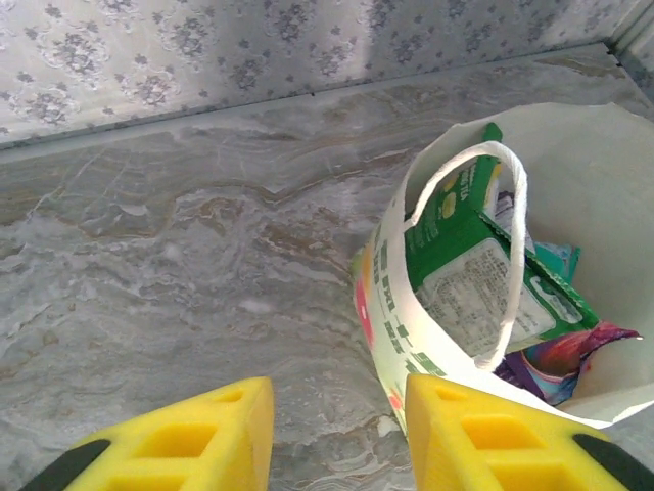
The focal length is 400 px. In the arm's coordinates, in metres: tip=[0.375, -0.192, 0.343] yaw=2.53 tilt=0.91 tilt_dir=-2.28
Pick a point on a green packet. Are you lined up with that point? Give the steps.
Green packet: at (462, 256)
Spot straight below the gripper: (294, 432)
Gap right in the image ≈ 0.086 m
Gap up in the image ≈ 0.088 m
Image right, in the arm's axes = (cos(yaw), sin(yaw)) = (cos(2.53), sin(2.53)) = (-0.819, 0.574)
Image up, in the arm's axes = (-sin(yaw), cos(yaw)) = (-0.574, -0.819)
Move = gap right × image right + gap up × image up = 0.086 × (-0.819, 0.574) + 0.088 × (-0.574, -0.819) = (-0.121, -0.023) m
New position = tip + move = (0.375, -0.192) + (-0.121, -0.023) = (0.254, -0.215) m
Distance to move = √((-0.121)² + (-0.023)²) = 0.123 m
Lined up (within 0.02 m)? 0.123 ≥ 0.02, so no
